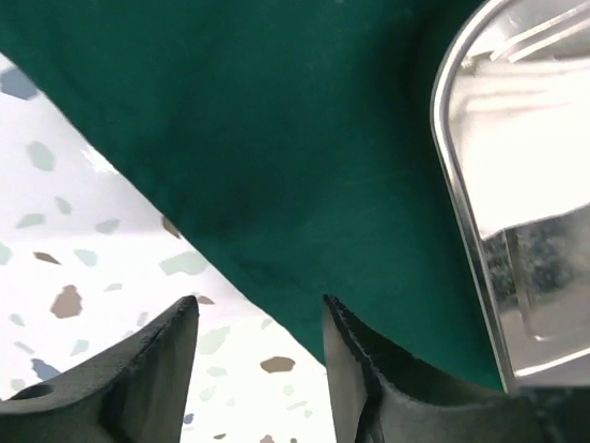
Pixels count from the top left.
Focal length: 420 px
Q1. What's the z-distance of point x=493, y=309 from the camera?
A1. The camera is 22.0 centimeters from point x=493, y=309.

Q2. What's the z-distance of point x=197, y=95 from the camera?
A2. The camera is 14.8 centimeters from point x=197, y=95.

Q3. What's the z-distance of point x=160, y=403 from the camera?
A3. The camera is 9.2 centimeters from point x=160, y=403.

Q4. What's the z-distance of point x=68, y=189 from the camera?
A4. The camera is 16.3 centimeters from point x=68, y=189.

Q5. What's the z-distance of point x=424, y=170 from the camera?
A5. The camera is 17.6 centimeters from point x=424, y=170.

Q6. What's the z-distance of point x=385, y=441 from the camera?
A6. The camera is 6.2 centimeters from point x=385, y=441.

